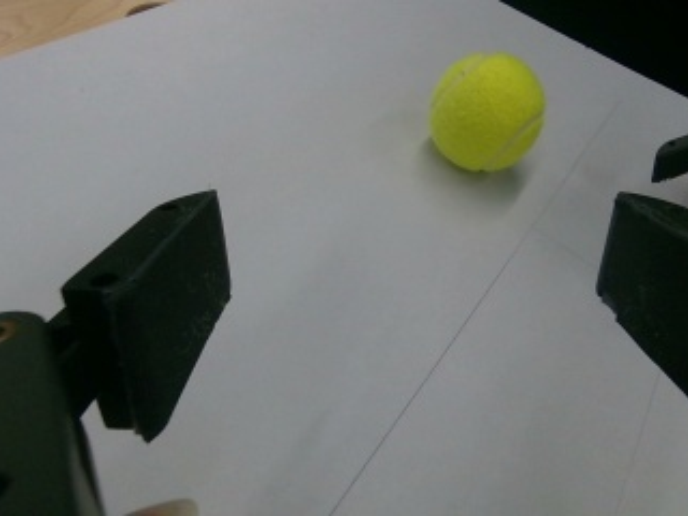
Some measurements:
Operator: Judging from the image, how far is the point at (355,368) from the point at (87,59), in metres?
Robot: 0.255 m
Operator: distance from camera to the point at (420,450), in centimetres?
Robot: 18.5 cm
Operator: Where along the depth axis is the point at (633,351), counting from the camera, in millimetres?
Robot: 226 mm
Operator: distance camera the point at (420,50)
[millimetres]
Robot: 365 mm
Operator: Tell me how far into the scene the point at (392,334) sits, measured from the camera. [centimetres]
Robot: 21.4 cm
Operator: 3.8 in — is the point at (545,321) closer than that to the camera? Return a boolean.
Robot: false
